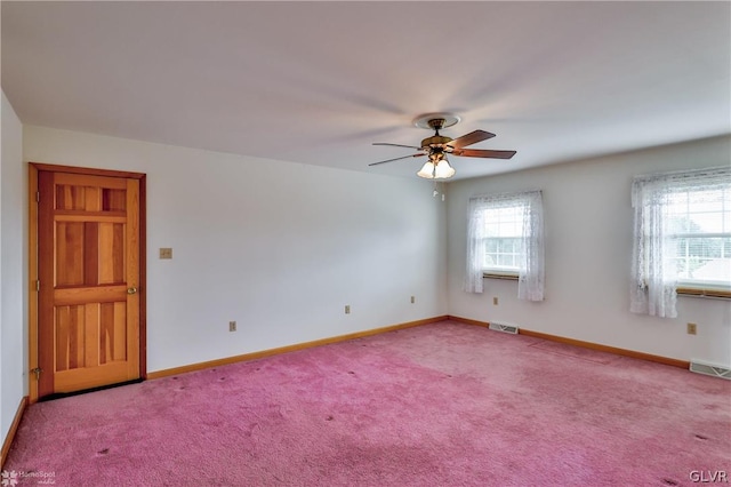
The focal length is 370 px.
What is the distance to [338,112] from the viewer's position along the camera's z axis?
2859mm

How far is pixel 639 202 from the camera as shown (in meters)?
4.14

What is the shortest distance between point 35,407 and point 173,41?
3.15m

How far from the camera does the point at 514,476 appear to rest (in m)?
2.12

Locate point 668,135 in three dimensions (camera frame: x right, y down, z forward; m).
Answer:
(2.95, -1.05, 3.55)

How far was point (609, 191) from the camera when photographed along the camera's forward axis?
4434 millimetres

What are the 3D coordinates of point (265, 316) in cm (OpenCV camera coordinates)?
(-120, 87, 439)

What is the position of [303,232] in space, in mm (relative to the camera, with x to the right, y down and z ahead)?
(-803, -140, 4715)

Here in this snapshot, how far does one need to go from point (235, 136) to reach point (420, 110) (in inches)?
71.1

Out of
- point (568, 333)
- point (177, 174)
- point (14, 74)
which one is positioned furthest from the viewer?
point (568, 333)

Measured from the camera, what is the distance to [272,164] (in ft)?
14.6

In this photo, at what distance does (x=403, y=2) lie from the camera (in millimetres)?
1549

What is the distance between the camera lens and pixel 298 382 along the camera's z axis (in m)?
3.53

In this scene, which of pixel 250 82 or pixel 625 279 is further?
pixel 625 279

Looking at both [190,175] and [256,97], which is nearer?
[256,97]

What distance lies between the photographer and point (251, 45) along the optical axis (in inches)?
74.3

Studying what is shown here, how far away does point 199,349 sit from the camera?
3.93 m

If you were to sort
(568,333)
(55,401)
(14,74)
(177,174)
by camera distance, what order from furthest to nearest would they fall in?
1. (568,333)
2. (177,174)
3. (55,401)
4. (14,74)

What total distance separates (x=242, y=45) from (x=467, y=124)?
1956 millimetres

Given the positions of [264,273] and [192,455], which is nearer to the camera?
[192,455]

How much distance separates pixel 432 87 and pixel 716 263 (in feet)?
11.8

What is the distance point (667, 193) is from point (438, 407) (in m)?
3.39

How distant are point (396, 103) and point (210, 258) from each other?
8.68ft
